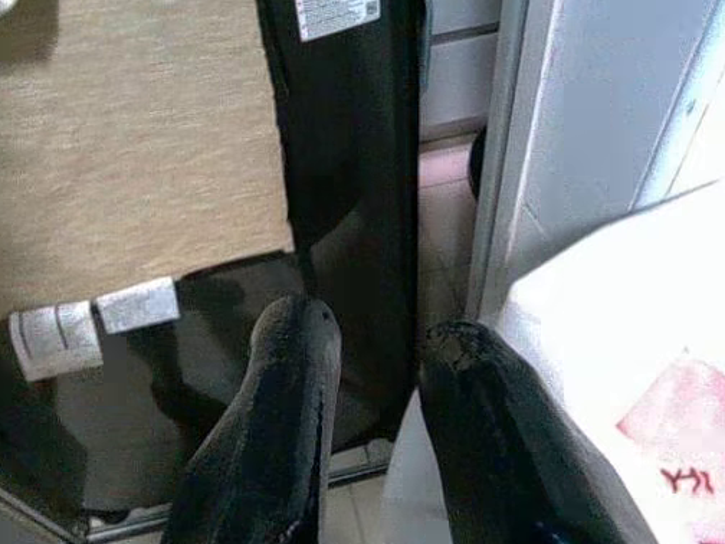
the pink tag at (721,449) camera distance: 0.31 m
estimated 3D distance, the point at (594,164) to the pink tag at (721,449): 0.19 m
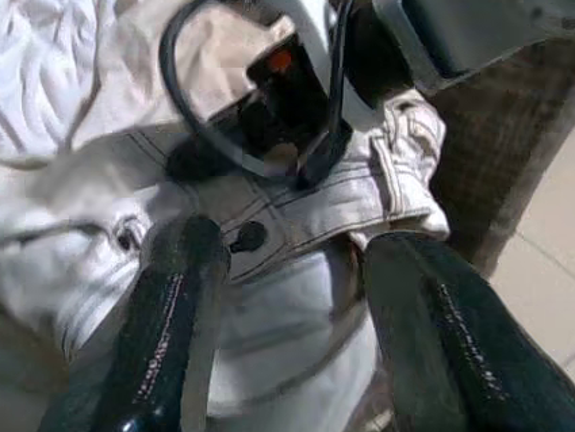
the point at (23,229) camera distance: 0.27 m
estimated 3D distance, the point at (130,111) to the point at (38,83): 0.08 m
